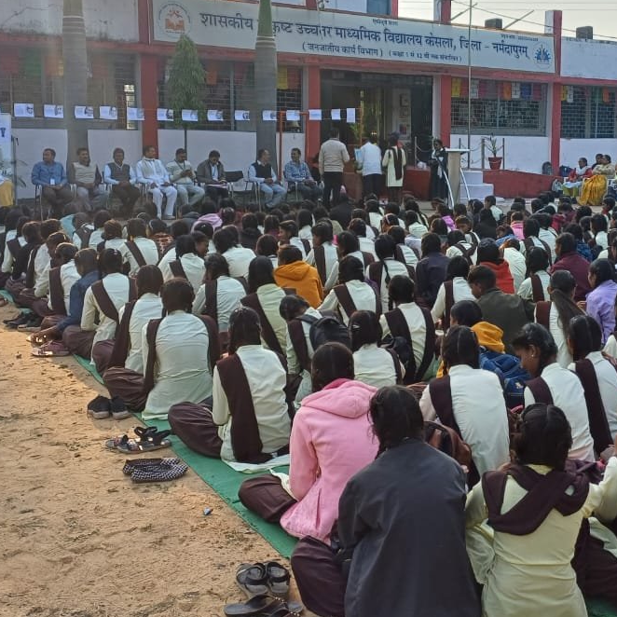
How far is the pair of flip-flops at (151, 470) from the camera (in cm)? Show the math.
Opposite edges: (122, 471), (187, 470)
True size ≈ 36.6 cm
Size in the image = √((187 − 122)² + (471 − 470)²) = 65 px
Focal length ≈ 860 px
Depth = focal length × true size ÷ size in the image = 860 × 36.6 ÷ 65 = 484.2 cm
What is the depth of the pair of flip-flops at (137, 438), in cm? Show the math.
Opposite edges: (104, 445), (170, 433)
True size ≈ 40.3 cm
Size in the image = √((170 − 104)² + (445 − 433)²) = 67 px
Depth = focal length × true size ÷ size in the image = 860 × 40.3 ÷ 67 = 517.3 cm
